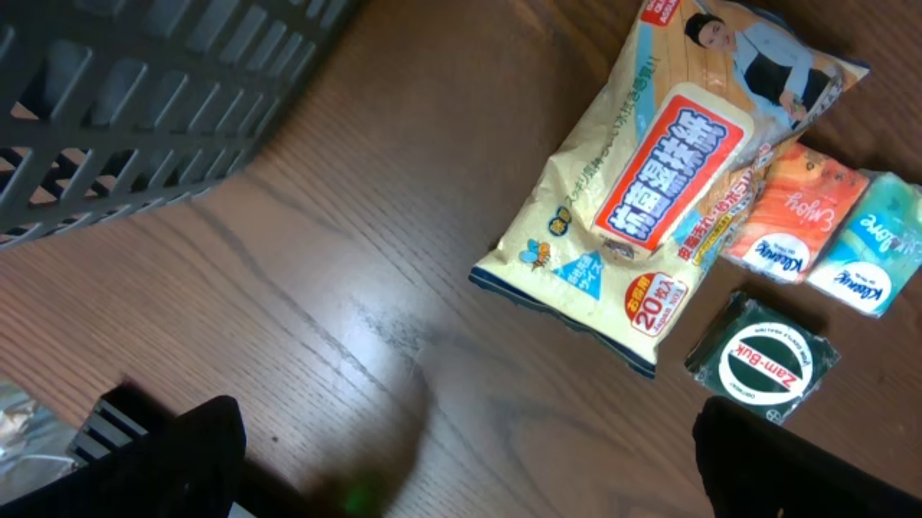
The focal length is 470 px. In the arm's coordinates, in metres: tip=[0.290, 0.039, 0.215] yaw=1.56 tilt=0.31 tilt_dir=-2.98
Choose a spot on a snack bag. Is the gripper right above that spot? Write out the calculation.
Snack bag: at (718, 88)
Spot straight below the gripper: (480, 268)
Offset right in the image ≈ 0.122 m
Offset up in the image ≈ 0.101 m
Image right, in the arm's axes = (cos(yaw), sin(yaw)) = (cos(1.56), sin(1.56)) = (0.011, 1.000)
Image up, in the arm's axes = (-sin(yaw), cos(yaw)) = (-1.000, 0.011)
Move = offset right * image right + offset up * image up = 0.122 * (0.011, 1.000) + 0.101 * (-1.000, 0.011) = (-0.100, 0.123) m
Goal = tip + move = (0.290, 0.039) + (-0.100, 0.123) = (0.190, 0.162) m
Distance to move = sqrt((-0.100)^2 + 0.123^2) = 0.159 m
Lined up (within 0.02 m)? 0.159 >= 0.02, so no
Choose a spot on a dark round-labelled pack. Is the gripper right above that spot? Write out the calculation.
Dark round-labelled pack: at (759, 360)
Spot straight below the gripper: (480, 268)
Offset right in the image ≈ 0.175 m
Offset up in the image ≈ -0.055 m
Image right, in the arm's axes = (cos(yaw), sin(yaw)) = (cos(1.56), sin(1.56)) = (0.011, 1.000)
Image up, in the arm's axes = (-sin(yaw), cos(yaw)) = (-1.000, 0.011)
Move = offset right * image right + offset up * image up = 0.175 * (0.011, 1.000) + (-0.055) * (-1.000, 0.011) = (0.057, 0.174) m
Goal = tip + move = (0.290, 0.039) + (0.057, 0.174) = (0.347, 0.213) m
Distance to move = sqrt(0.057^2 + 0.174^2) = 0.183 m
Lined up (within 0.02 m)? 0.183 >= 0.02, so no
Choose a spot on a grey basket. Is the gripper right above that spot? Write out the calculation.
Grey basket: at (151, 84)
Spot straight below the gripper: (480, 268)
Offset right in the image ≈ -0.118 m
Offset up in the image ≈ 0.085 m
Image right, in the arm's axes = (cos(yaw), sin(yaw)) = (cos(1.56), sin(1.56)) = (0.011, 1.000)
Image up, in the arm's axes = (-sin(yaw), cos(yaw)) = (-1.000, 0.011)
Move = offset right * image right + offset up * image up = -0.118 * (0.011, 1.000) + 0.085 * (-1.000, 0.011) = (-0.086, -0.117) m
Goal = tip + move = (0.290, 0.039) + (-0.086, -0.117) = (0.204, -0.078) m
Distance to move = sqrt((-0.086)^2 + (-0.117)^2) = 0.145 m
Lined up (within 0.02 m)? 0.145 >= 0.02, so no
